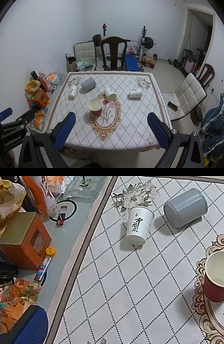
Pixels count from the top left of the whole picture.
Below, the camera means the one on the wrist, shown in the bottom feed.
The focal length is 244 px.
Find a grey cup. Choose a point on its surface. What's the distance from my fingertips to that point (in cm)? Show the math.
Where the fingertips would meet: pixel (146, 298), depth ≈ 13.1 cm
Grey cup: pixel (185, 207), depth ≈ 65.7 cm
Forward = object depth - fingertip depth = 65.7 - 13.1 = 52.6 cm
Right of the fingertips ≈ 10.6 cm
Down from the fingertips ≈ -10.9 cm
Distance = √(forward² + right² + down²) = √(52.6² + 10.6² + (-10.9)²) = 54.8 cm
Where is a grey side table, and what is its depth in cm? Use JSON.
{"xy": [70, 239], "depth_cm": 71.2}
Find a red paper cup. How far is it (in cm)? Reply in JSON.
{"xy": [223, 276], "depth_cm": 48.3}
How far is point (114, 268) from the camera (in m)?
0.63
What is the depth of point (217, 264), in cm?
49.7
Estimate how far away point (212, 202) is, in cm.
76.4
